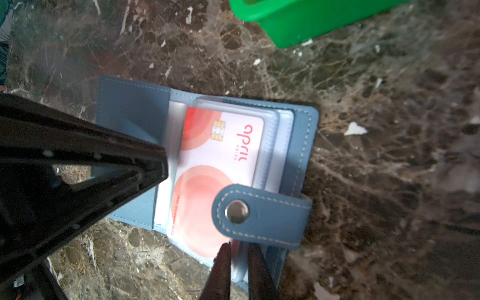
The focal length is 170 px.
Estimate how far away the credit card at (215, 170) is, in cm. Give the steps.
Actual span ≈ 8.1 cm
Edges: (201, 256), (226, 112)
Span in the image = √((226 − 201)² + (256 − 112)²) = 146 px
Depth = focal length × actual span / span in the image = 170 × 8.1 / 146 = 9.4 cm
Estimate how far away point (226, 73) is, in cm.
11.6
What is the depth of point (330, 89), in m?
0.088
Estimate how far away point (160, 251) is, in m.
0.139
